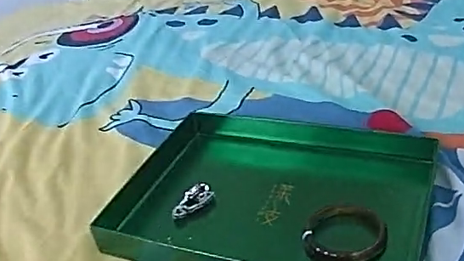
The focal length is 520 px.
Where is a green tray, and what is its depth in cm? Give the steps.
Pixel: (271, 173)
Edge pixels: (124, 185), (425, 228)
Apparent span = sqrt((425 - 124)^2 + (228 - 185)^2) = 304 px
Actual span ≈ 30.8 cm
Distance = focal length * actual span / apparent span = 520 * 30.8 / 304 = 52.7 cm
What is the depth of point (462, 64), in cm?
73.5
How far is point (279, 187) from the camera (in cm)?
54.6
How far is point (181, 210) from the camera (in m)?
0.52
